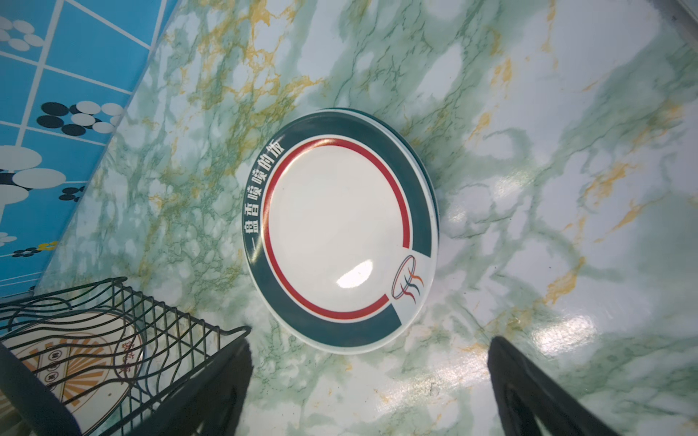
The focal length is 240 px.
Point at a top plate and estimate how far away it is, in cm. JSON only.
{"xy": [340, 230], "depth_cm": 22.1}
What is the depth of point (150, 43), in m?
0.346
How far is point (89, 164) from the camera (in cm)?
44.5
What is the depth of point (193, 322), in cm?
33.7
